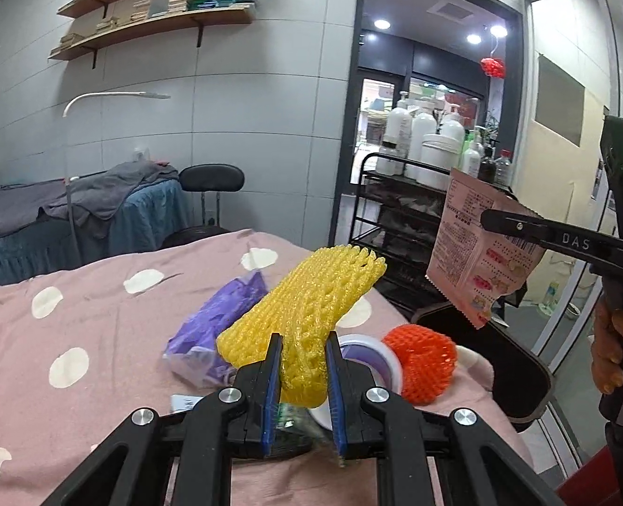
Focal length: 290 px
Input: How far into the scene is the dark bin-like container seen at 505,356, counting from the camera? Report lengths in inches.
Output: 17.9 in.
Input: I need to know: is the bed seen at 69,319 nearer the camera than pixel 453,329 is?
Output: Yep.
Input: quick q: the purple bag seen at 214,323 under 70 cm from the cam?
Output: Yep.
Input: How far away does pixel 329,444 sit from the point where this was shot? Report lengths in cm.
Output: 19.9 cm.
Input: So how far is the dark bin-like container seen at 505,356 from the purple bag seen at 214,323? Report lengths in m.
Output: 0.536 m.
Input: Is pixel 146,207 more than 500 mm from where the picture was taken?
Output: Yep.
